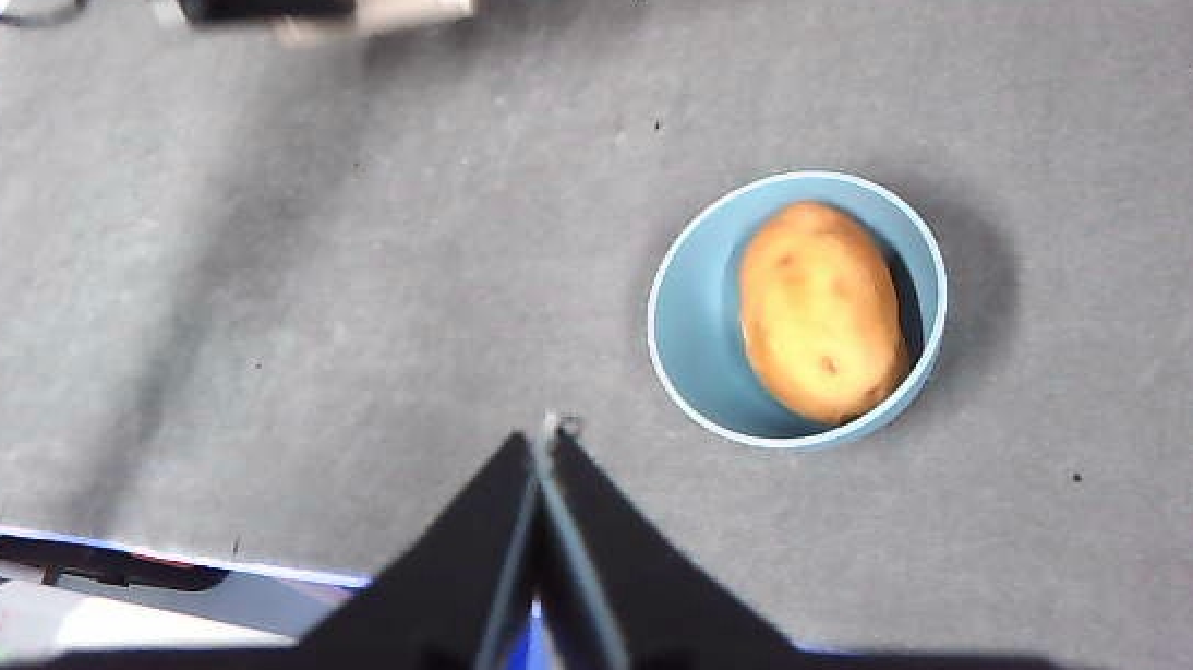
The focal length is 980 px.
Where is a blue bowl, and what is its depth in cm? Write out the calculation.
Pixel: (707, 376)
Edge pixels: (798, 173), (798, 446)
Apparent span = 446 − 173 = 273 px
True span ≈ 11.3 cm
Depth = focal length × true span ÷ apparent span = 980 × 11.3 ÷ 273 = 40.6 cm
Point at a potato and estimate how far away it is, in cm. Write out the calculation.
Pixel: (818, 302)
Edge pixels: (743, 327), (895, 298)
Apparent span = √((895 − 743)² + (327 − 298)²) = 155 px
True span ≈ 6.0 cm
Depth = focal length × true span ÷ apparent span = 980 × 6.0 ÷ 155 = 37.9 cm
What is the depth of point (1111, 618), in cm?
34.6
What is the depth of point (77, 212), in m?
0.780
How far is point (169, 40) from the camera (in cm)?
82.8
